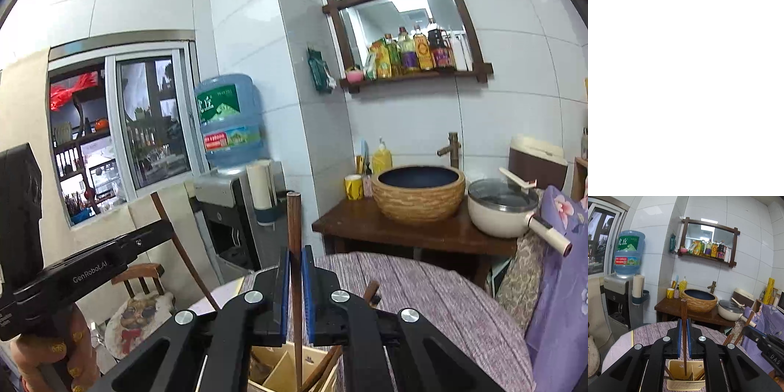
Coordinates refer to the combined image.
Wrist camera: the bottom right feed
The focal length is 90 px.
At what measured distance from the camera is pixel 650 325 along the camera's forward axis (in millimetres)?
547

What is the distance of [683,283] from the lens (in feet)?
3.717

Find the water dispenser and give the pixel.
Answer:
[623,292]

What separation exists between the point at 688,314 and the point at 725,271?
2.404ft

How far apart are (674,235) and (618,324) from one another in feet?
3.527

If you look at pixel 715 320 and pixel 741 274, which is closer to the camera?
pixel 715 320

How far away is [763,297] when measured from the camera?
0.981m

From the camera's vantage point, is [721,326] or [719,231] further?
[719,231]

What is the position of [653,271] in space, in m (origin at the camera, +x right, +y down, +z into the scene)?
(-0.297, -0.209, 0.806)

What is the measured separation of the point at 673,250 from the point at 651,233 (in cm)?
29.5

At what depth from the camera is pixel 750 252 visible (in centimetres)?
95.0

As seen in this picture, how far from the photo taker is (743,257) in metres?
0.993

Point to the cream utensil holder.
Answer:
(686,375)

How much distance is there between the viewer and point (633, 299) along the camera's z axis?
662 mm

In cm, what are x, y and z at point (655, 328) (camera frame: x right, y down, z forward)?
(-19.1, 21.8, 53.0)

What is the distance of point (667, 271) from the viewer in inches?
38.63

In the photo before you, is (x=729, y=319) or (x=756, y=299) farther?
(x=756, y=299)

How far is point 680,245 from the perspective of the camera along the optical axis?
1057 mm

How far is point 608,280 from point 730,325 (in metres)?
1.180
